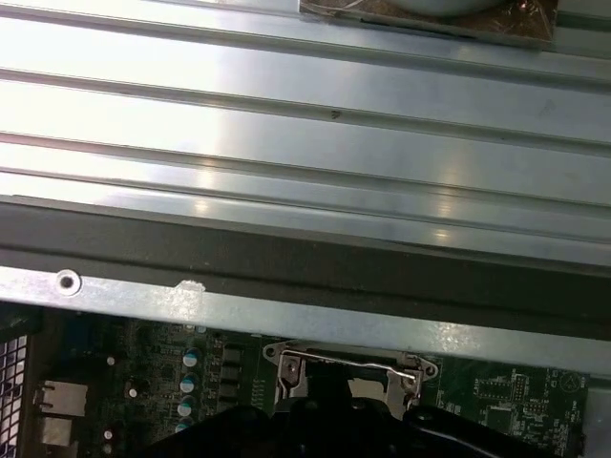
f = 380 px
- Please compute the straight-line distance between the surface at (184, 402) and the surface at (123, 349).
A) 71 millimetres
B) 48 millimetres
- B)
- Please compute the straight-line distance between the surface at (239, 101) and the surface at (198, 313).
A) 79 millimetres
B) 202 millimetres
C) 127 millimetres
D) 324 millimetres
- B)
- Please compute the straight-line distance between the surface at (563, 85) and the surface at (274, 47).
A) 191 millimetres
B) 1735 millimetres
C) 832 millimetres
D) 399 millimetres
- A)
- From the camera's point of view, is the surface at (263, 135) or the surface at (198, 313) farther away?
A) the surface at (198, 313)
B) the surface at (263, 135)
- B)
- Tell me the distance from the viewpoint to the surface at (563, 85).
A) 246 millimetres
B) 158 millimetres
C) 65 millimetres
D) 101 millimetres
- A)
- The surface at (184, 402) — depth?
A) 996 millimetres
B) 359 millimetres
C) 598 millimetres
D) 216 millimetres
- D)
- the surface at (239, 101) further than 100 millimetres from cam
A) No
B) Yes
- B)
